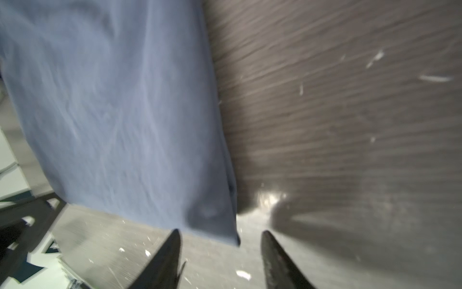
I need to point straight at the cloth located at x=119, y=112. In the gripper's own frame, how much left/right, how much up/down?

Shift 7.0 cm to the left and 5.6 cm up.

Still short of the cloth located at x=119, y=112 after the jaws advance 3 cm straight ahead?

yes

